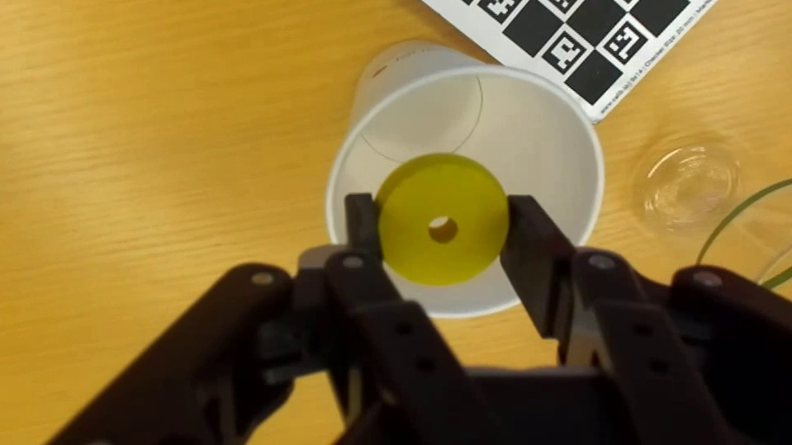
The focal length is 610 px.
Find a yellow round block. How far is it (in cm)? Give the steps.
Location: (441, 196)
Edge pixels: (439, 153), (446, 284)
Apparent size = sqrt((446 - 439)^2 + (284 - 153)^2) = 131 px
Actual size: about 3.7 cm
Distance = focal length * actual size / apparent size = 610 * 3.7 / 131 = 17.2 cm
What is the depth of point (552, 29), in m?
0.271
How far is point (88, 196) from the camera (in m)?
0.314
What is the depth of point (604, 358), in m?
0.094
